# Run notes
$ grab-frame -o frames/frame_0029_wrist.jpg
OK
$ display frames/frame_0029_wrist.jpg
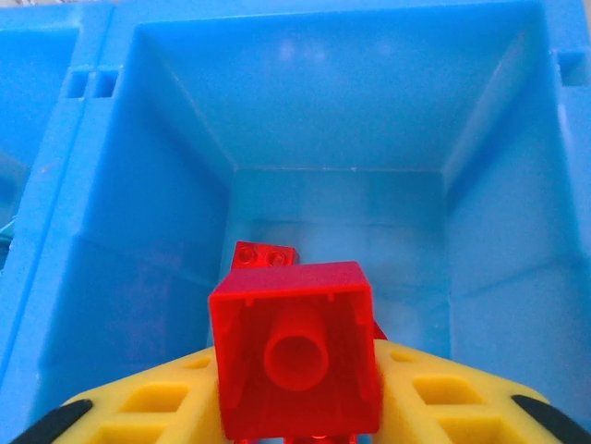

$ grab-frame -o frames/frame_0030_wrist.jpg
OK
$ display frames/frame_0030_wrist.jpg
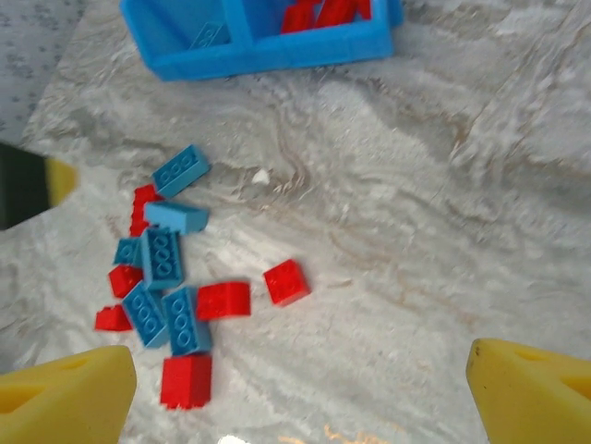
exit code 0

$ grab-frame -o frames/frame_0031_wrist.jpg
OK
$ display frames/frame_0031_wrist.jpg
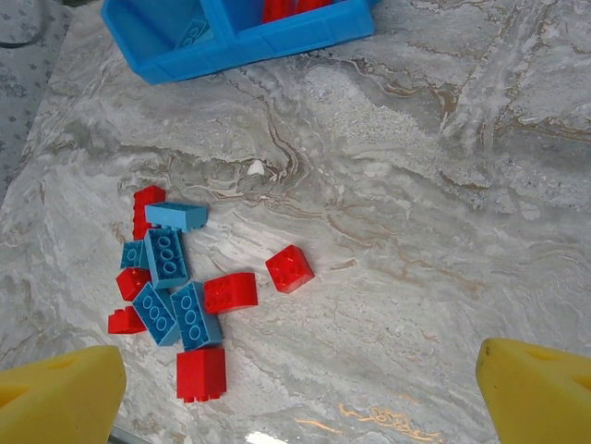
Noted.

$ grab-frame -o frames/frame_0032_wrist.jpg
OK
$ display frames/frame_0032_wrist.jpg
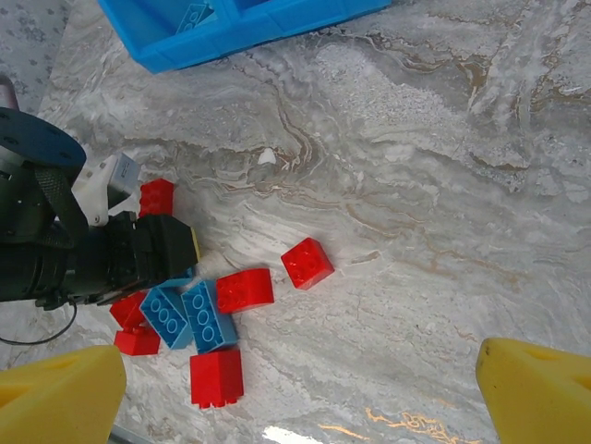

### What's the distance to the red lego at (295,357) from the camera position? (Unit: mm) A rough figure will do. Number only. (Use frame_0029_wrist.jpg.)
76

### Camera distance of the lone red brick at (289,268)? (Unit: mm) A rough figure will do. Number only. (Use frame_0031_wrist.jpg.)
316

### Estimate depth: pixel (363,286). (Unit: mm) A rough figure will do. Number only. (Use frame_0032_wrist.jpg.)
287

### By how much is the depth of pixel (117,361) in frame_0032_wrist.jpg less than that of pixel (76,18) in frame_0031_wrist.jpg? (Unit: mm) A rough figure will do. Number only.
615

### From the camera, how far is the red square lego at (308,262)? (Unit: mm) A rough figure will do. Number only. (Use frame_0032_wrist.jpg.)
292

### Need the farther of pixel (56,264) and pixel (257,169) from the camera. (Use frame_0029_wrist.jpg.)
pixel (257,169)

